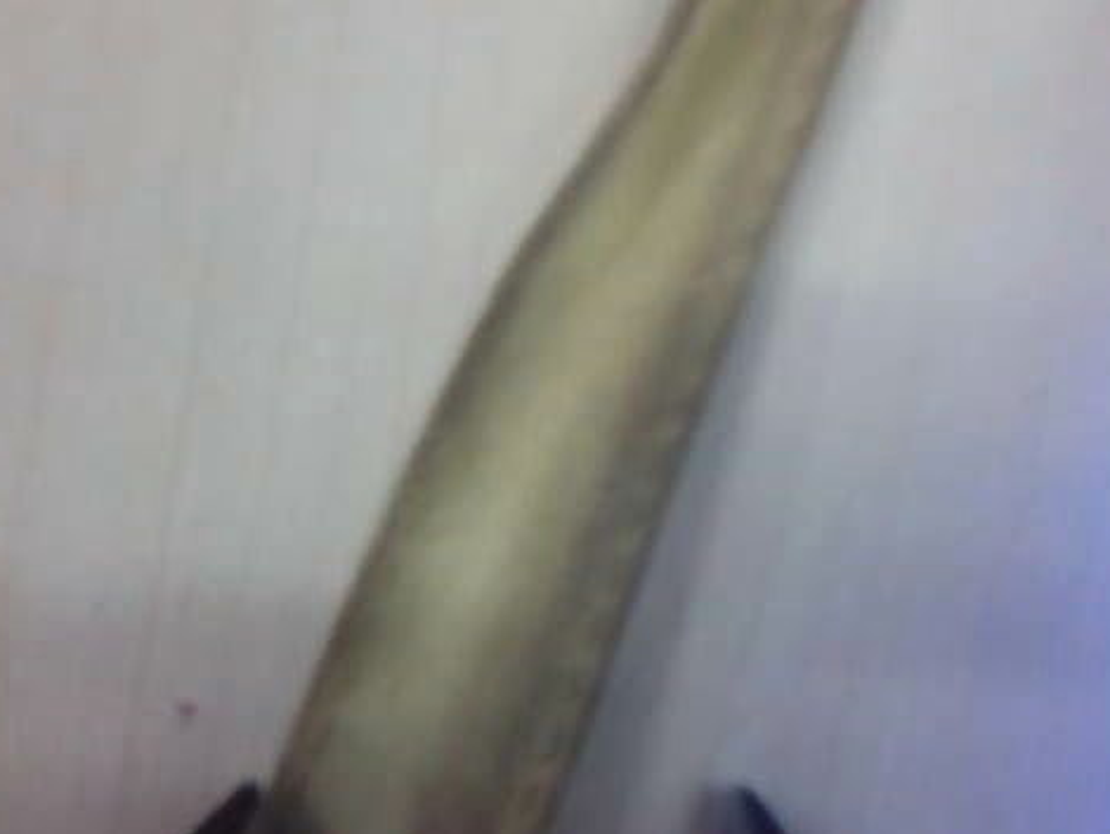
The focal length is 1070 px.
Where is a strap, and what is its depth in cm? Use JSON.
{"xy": [601, 353], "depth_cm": 9.8}
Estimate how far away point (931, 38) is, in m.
0.11
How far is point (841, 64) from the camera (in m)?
0.10
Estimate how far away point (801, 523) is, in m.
0.10
